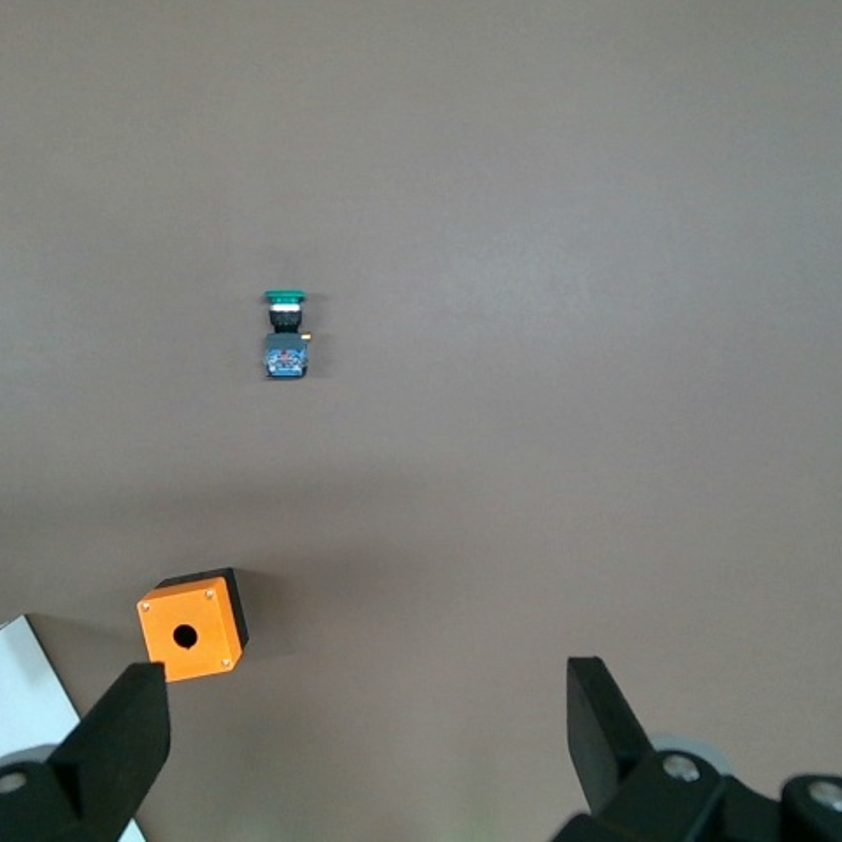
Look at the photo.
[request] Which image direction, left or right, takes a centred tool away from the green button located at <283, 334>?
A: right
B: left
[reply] A
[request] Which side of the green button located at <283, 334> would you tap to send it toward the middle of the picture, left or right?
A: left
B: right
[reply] A
